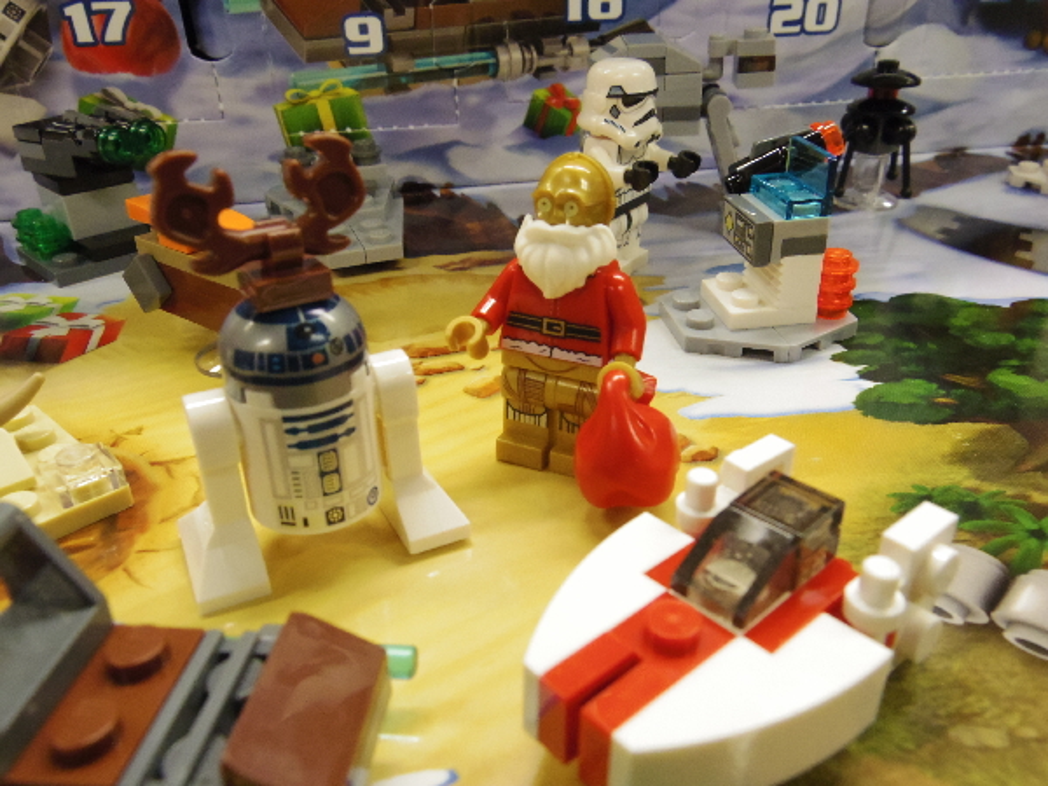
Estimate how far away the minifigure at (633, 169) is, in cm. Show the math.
Edge pixels: (586, 78), (646, 260)
Physical size ≈ 3.9 cm
Size in the image = √((646 - 586)² + (260 - 78)²) = 192 px
Focal length ≈ 820 px
Depth = focal length · physical size / size in the image = 820 · 3.9 / 192 = 16.7 cm
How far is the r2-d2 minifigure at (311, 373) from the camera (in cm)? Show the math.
Edge pixels: (151, 169), (268, 590)
Physical size ≈ 4.9 cm
Size in the image = √((268 - 151)² + (590 - 169)²) = 437 px
Depth = focal length · physical size / size in the image = 820 · 4.9 / 437 = 9.2 cm
